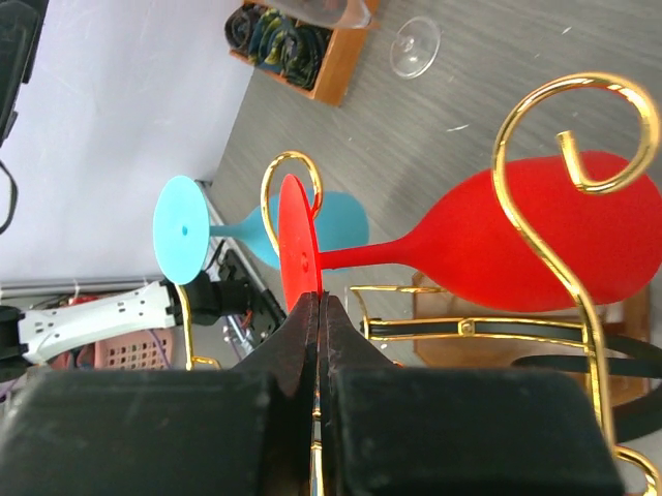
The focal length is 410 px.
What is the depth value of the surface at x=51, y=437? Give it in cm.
3.1 centimeters
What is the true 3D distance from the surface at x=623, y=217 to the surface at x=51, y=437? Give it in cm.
23.7 centimeters
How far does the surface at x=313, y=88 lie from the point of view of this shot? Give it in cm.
53.1 centimeters
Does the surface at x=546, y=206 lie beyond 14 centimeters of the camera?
Yes
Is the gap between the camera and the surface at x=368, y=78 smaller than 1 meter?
Yes
